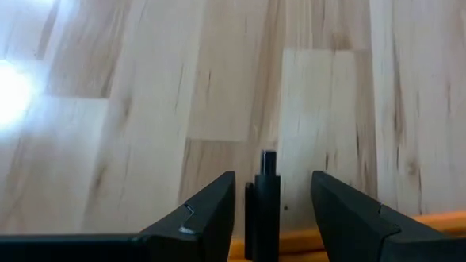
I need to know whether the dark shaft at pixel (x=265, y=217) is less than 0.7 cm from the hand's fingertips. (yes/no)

no

